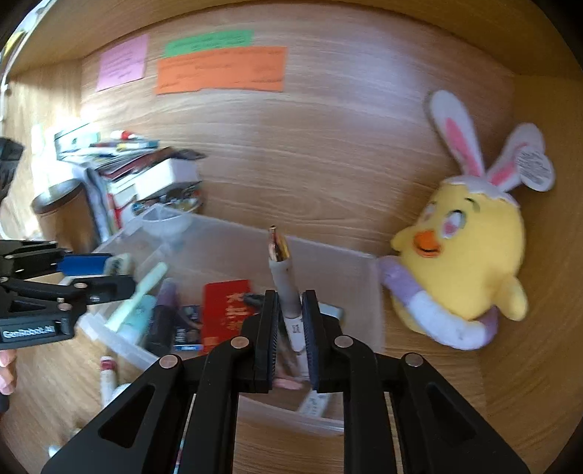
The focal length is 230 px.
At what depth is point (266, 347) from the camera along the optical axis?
73 mm

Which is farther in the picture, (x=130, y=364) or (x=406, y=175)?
(x=406, y=175)

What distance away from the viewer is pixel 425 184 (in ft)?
0.863

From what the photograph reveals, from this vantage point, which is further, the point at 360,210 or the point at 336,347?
the point at 360,210

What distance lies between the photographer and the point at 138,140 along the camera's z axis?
291 millimetres

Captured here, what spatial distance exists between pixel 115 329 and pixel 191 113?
296 millimetres

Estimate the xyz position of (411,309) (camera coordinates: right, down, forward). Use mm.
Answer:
(102, 60, 169)

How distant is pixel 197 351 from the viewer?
172 mm

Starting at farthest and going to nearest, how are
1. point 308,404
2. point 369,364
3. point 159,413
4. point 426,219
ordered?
1. point 426,219
2. point 308,404
3. point 369,364
4. point 159,413

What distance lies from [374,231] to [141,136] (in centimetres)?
41.0

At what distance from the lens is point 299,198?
12.44 inches

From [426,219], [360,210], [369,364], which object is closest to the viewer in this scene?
[369,364]

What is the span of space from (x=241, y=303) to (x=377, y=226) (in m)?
0.211

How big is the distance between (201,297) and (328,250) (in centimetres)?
14.5

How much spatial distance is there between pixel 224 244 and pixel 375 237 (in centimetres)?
21.1

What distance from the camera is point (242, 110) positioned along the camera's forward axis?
0.874ft

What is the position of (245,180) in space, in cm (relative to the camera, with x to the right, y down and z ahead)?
(-6.5, -8.1, 31.8)

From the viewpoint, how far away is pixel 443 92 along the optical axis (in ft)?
0.592

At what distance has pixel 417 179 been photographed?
262 mm

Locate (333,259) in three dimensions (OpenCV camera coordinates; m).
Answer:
(0.041, 0.022, 0.222)

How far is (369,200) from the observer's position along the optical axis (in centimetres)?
29.6

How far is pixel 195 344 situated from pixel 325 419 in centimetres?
13.4
